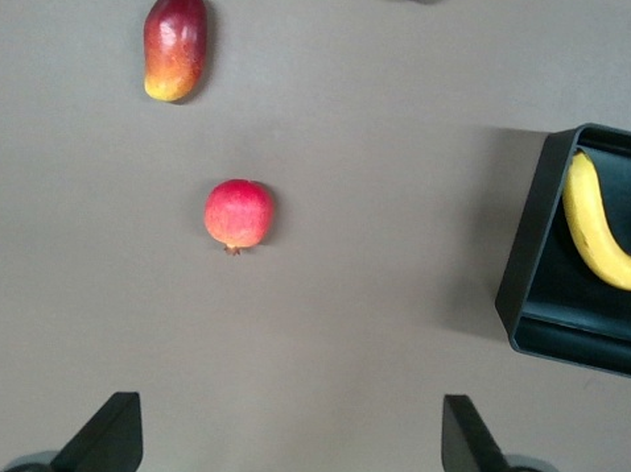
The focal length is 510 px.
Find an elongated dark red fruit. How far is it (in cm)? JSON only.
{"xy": [177, 19], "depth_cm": 53.4}
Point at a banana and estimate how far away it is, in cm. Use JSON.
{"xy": [617, 268], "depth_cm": 54.6}
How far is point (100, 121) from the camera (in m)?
0.617
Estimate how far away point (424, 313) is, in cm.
63.8
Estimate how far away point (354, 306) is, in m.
0.642
